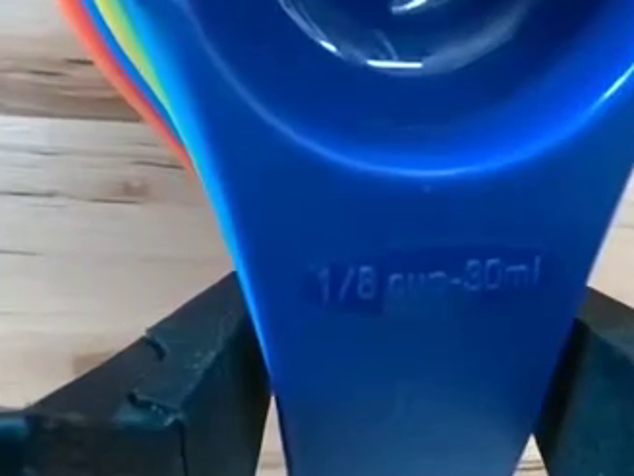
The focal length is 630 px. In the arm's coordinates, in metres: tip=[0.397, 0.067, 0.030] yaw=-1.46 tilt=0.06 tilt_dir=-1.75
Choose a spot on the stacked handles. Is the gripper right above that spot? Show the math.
Stacked handles: at (420, 345)
Going straight down, the gripper lands at: (397, 278)
Error right in the image ≈ -0.003 m
Error up in the image ≈ 0.011 m (as if seen from straight overhead; perspective puts the point's pixel below the landing spot)
Image right, in the arm's axes = (cos(yaw), sin(yaw)) = (cos(-1.46), sin(-1.46)) = (0.111, -0.994)
Image up, in the arm's axes = (-sin(yaw), cos(yaw)) = (0.994, 0.111)
Move = error right × image right + error up × image up = -0.003 × (0.111, -0.994) + 0.011 × (0.994, 0.111) = (0.011, 0.004) m
Target = tip + move = (0.397, 0.067) + (0.011, 0.004) = (0.408, 0.071) m
Distance to move = √(0.011² + 0.004²) = 0.012 m
Lined up (within 0.02 m)? 0.012 < 0.02, so yes
